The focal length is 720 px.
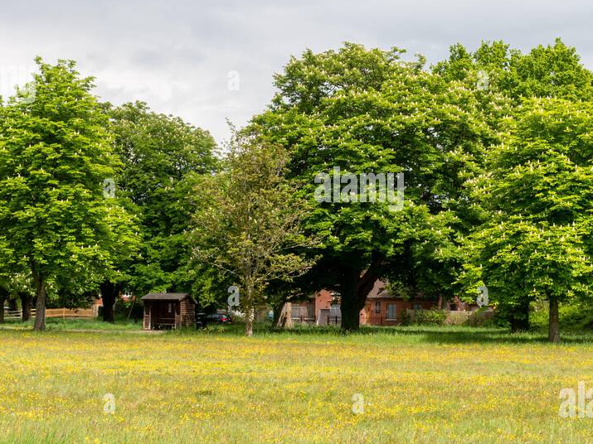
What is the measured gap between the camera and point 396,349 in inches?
1305

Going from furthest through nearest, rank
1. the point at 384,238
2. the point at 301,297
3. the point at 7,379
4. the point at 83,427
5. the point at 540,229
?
1. the point at 301,297
2. the point at 384,238
3. the point at 540,229
4. the point at 7,379
5. the point at 83,427

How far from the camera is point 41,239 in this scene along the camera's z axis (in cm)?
4574

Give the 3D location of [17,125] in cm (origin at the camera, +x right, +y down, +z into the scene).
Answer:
(-1793, -623, 4839)

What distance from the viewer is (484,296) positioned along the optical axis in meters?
40.3

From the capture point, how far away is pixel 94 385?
1796 centimetres

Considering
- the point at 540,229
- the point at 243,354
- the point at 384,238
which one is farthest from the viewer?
the point at 384,238

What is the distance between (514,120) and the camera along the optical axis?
137 feet

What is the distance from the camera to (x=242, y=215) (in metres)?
45.1

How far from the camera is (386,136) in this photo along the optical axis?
148 feet

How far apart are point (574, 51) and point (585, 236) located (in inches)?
1020

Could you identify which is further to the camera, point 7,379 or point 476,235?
point 476,235

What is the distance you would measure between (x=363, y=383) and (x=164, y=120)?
5608cm

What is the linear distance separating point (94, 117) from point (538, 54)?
115 ft

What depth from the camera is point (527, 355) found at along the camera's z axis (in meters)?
29.2

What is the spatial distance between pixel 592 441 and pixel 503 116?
134 ft

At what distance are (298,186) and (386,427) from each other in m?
36.2

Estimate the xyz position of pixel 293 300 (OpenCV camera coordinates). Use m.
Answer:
(-0.20, 5.86, 54.18)

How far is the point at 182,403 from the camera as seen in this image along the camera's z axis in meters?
14.8

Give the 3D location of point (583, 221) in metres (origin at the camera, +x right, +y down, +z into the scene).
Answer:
(15.06, -0.03, 36.77)

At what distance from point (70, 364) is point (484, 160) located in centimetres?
2891

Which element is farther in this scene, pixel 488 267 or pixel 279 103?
pixel 279 103

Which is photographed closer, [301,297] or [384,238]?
[384,238]
